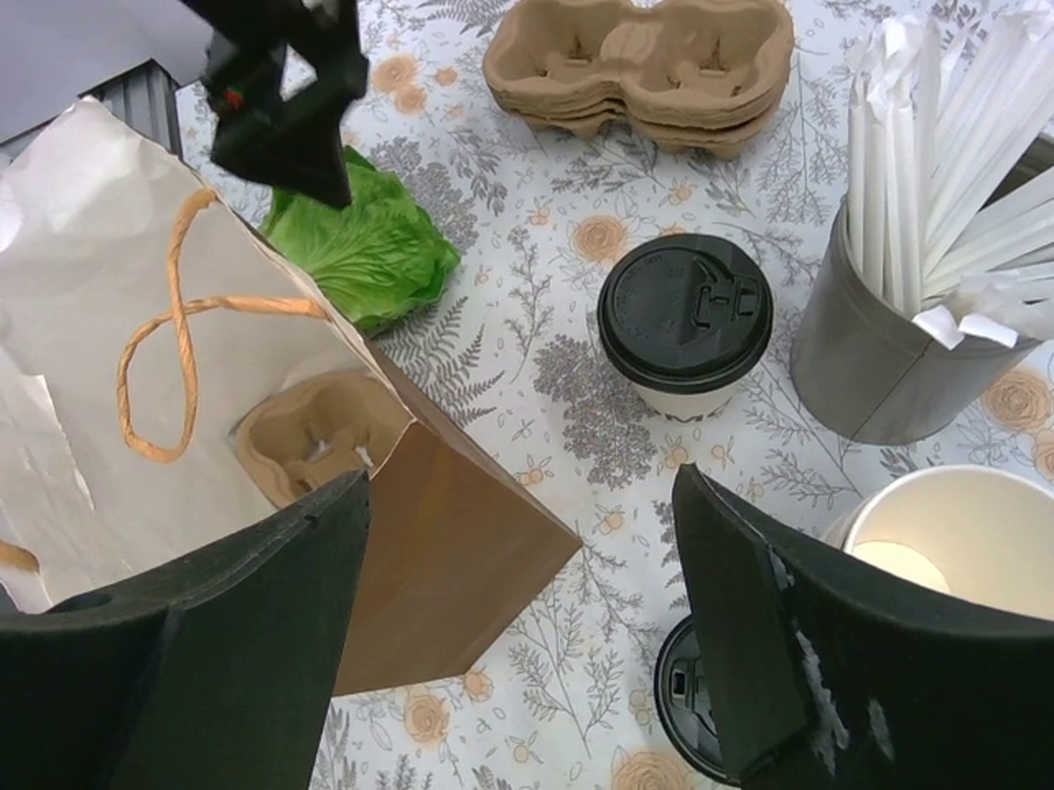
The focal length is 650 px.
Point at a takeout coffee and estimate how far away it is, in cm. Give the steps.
Location: (684, 321)
Endpoints: (626, 377), (749, 255)
Size in pixels = sqrt((749 - 626)**2 + (377 - 255)**2) = 173 px
True size ~ 8.6 cm
Distance = focal length * true size / size in pixels = 650 * 8.6 / 173 = 32.3 cm
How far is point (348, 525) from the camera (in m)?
0.13
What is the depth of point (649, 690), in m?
0.38
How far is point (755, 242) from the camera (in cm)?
45.8
